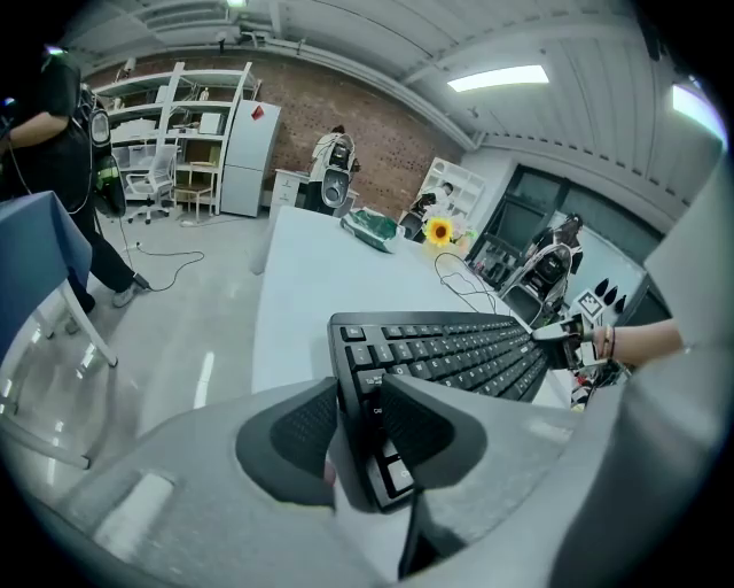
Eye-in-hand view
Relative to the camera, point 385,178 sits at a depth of 292 centimetres.
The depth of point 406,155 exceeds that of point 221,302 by 171 centimetres.
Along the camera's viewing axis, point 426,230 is 54 centimetres out.
